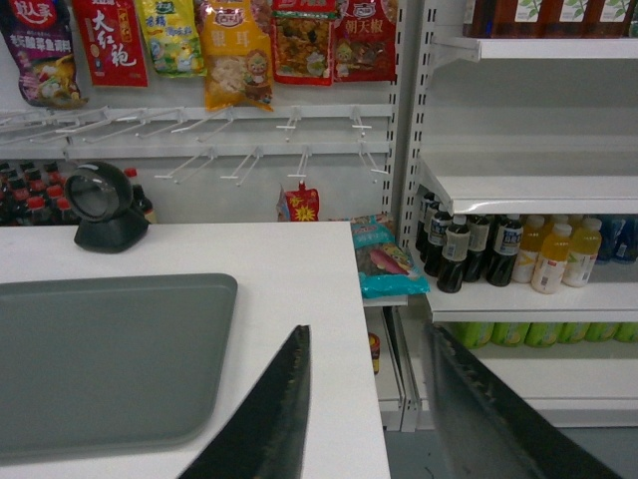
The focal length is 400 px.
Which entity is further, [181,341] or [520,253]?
[520,253]

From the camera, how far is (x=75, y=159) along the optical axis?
1079mm

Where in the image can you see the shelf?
[528,191]

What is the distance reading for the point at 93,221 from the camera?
0.604m

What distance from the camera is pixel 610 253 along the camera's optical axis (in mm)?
1132

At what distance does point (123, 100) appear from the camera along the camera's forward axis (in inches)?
39.77

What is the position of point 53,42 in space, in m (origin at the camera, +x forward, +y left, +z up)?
(0.898, 0.617, 0.461)

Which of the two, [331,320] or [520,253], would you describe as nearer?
[331,320]

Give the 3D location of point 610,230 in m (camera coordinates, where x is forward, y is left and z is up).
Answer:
(1.095, -0.784, 0.045)

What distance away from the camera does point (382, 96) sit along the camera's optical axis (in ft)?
3.403

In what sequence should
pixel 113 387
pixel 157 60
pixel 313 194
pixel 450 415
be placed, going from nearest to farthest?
pixel 450 415
pixel 113 387
pixel 157 60
pixel 313 194

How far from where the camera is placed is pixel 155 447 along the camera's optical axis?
0.341 metres

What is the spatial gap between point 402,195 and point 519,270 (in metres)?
0.383

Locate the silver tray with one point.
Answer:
(101,353)

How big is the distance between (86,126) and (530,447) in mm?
1225

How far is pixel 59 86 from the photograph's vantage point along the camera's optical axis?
93.6 cm

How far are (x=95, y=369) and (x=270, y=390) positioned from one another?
424mm

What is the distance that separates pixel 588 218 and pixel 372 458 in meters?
0.932

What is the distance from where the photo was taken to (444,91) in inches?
40.81
